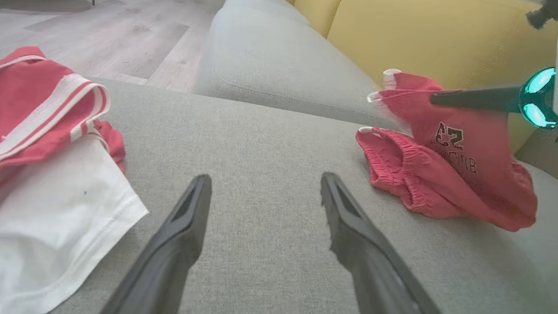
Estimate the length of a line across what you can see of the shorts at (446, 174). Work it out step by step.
Real size ≈ 12.1 cm
Edge pixels: (432, 217), (469, 108)
Size in pixels = sqrt((469 - 432)^2 + (217 - 108)^2) = 115 px
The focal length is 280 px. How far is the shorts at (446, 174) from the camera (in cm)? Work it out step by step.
Distance = focal length * real size / size in pixels = 280 * 12.1 / 115 = 29.5 cm
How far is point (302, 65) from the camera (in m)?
0.764
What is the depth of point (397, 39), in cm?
94.3
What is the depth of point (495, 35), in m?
0.615
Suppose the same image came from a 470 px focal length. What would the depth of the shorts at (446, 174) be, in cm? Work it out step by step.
Distance = focal length * real size / size in pixels = 470 * 12.1 / 115 = 49.5 cm
